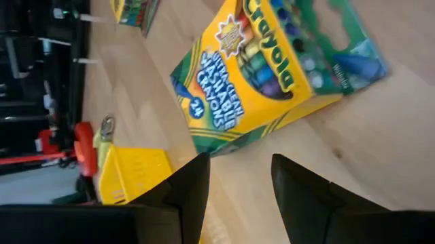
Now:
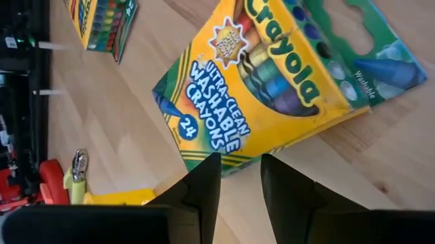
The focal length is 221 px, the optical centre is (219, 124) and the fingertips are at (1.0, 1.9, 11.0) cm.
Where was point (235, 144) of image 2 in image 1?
[232, 123]
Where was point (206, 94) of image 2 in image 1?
[211, 80]
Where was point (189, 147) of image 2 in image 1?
[196, 125]
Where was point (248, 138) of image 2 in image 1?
[242, 118]
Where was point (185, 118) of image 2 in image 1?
[195, 100]
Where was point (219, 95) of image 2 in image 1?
[222, 81]
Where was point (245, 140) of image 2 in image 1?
[239, 120]
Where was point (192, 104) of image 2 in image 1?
[200, 88]
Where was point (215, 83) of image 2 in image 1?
[219, 71]
